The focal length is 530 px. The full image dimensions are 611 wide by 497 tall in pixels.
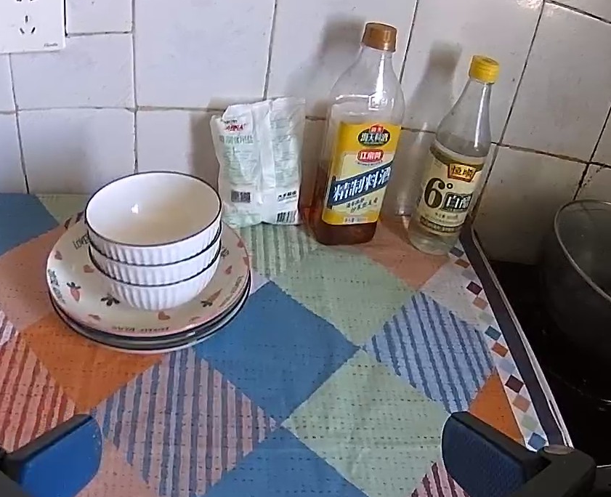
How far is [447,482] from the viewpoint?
1.370 ft

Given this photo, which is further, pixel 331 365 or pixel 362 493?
pixel 331 365

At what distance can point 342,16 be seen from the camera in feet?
1.81

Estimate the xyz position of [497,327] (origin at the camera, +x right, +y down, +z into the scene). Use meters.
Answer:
(0.218, 0.086, 0.580)

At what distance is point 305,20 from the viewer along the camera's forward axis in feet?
1.81

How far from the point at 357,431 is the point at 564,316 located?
0.28 meters

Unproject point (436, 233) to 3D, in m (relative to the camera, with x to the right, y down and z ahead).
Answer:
(0.161, -0.020, 0.648)

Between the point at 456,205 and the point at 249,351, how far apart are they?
300 mm

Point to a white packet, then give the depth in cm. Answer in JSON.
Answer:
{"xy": [260, 160], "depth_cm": 60.5}

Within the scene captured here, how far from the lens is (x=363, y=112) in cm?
56.4

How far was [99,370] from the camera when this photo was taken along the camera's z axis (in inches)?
17.98

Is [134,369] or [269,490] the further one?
[134,369]

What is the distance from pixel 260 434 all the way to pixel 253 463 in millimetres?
29

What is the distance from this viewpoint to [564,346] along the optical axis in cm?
56.1

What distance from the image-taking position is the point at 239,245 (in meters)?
0.55

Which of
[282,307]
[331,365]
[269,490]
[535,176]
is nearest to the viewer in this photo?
[269,490]

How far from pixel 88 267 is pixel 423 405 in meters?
0.36

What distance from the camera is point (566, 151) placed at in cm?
67.3
